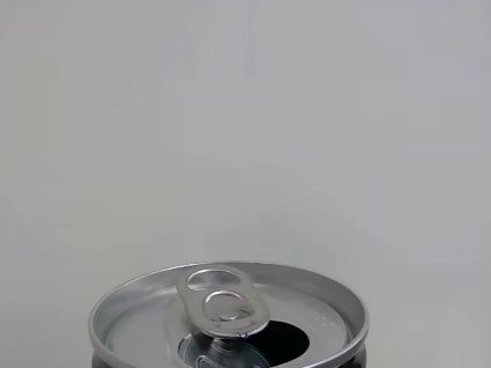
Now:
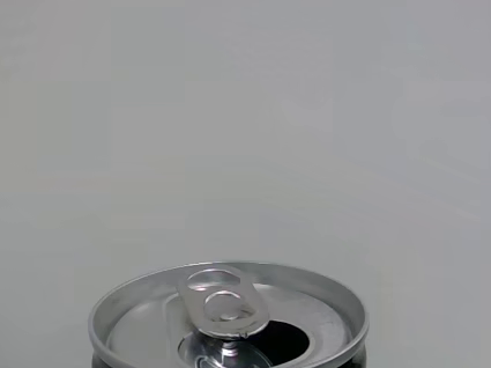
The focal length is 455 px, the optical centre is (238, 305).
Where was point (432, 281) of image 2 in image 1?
[359, 270]
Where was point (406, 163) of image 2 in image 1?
[352, 202]
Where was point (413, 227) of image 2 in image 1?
[352, 236]
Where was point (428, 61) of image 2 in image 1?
[371, 153]
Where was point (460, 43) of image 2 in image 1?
[389, 147]
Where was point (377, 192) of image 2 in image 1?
[335, 214]
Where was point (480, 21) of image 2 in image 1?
[401, 138]
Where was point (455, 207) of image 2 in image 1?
[377, 231]
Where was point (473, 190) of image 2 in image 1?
[389, 224]
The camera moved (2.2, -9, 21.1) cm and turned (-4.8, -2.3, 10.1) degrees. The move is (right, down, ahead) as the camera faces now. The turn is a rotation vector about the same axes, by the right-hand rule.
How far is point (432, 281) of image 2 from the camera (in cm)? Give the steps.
Match in image 1: (359, 270)
Lens distortion: small
With the camera's turn undone = (359, 270) rotated by (4.8, 2.3, -10.1) degrees = (369, 208)
Parallax in y = 208 - 281 = -73 px
Pixels from centre = 208 - 305 = -97 px
Depth = (focal length · move down - pixels from centre · move ahead) / parallax = (455 · (-9) - (-97) · 21.1) / (-73) = (-4095 - (-2046.7)) / (-73) = -2048.3 / (-73) = 28.1 cm
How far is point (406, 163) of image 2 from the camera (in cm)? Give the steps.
Match in image 1: (352, 202)
Lens distortion: small
With the camera's turn undone = (352, 202) rotated by (4.8, 2.3, -10.1) degrees = (351, 139)
Parallax in x = 351 - 406 = -55 px
Pixels from centre = 351 - 238 = 113 px
Depth = (focal length · move right - pixels from centre · move ahead) / parallax = (455 · 2.2 - 113 · 21.1) / (-55) = (1001 - 2384.3) / (-55) = -1383.3 / (-55) = 25.2 cm
